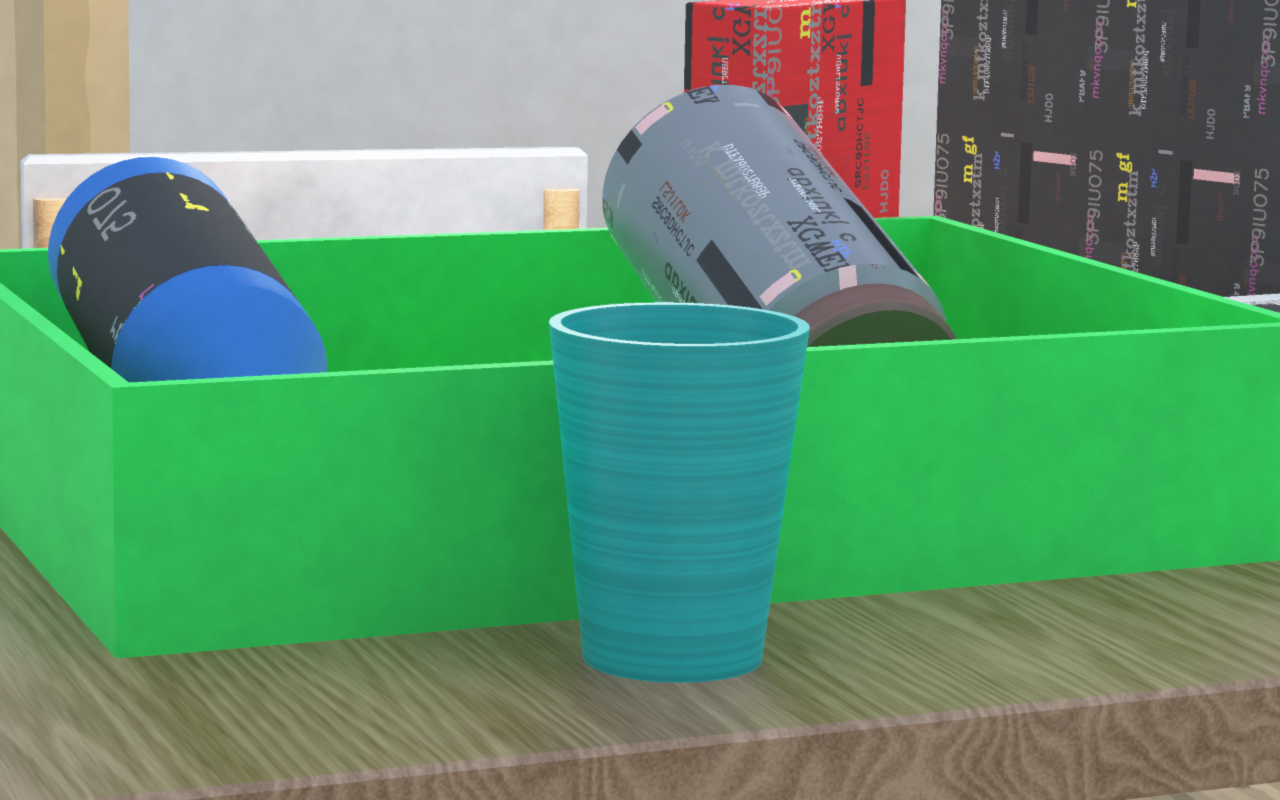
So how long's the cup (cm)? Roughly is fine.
11cm
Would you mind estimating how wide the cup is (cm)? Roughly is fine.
6cm
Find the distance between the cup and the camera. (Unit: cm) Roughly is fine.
84cm
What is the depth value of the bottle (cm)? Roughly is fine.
97cm
